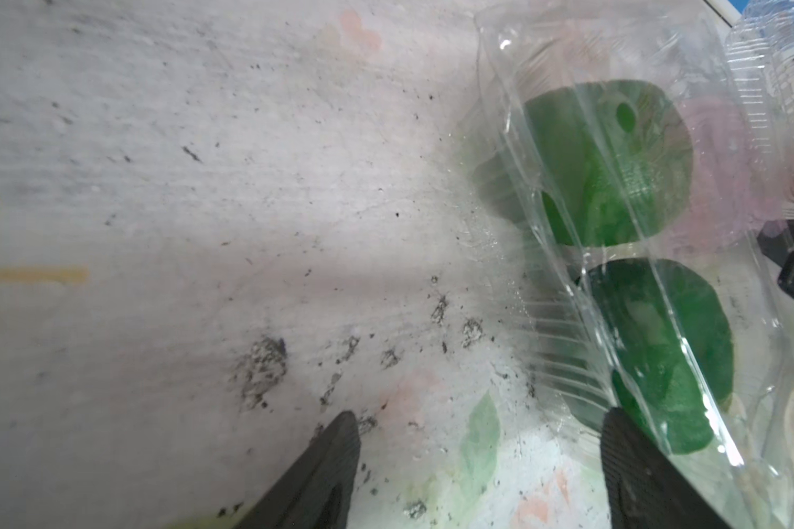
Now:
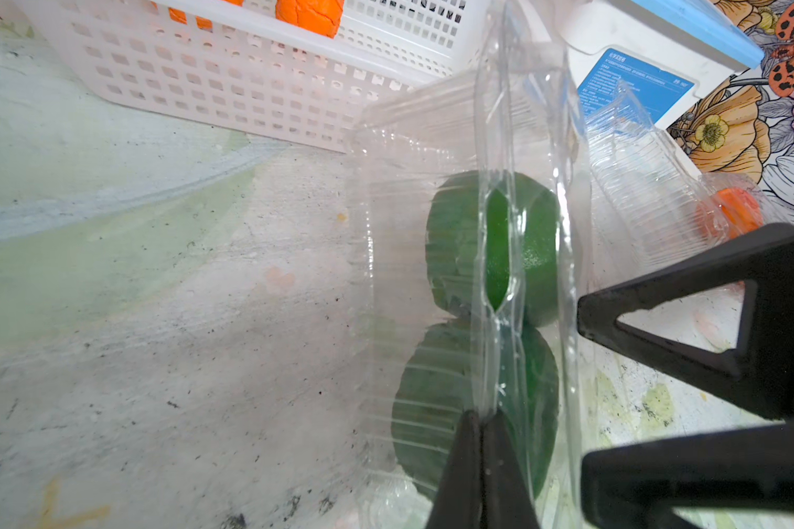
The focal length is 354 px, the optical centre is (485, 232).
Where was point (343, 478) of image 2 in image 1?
[414, 333]
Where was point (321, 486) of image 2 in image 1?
[386, 334]
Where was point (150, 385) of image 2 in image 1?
[157, 111]
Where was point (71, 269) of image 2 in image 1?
out of view
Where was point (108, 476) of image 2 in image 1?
[84, 226]
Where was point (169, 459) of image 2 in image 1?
[181, 232]
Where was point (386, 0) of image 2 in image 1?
out of view
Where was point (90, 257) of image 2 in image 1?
out of view
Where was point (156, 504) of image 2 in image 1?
[159, 290]
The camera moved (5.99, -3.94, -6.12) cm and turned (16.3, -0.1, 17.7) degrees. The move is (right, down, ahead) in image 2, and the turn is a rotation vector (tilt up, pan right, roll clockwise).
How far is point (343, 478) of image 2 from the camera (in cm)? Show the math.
Match in image 1: (414, 333)
Lens distortion: small, but non-square pixels can throw off triangulation
Depth by eye ~ 17.1 cm
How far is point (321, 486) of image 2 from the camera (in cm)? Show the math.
Match in image 1: (386, 334)
Lens distortion: small, but non-square pixels can throw off triangulation
Depth by eye ~ 16.6 cm
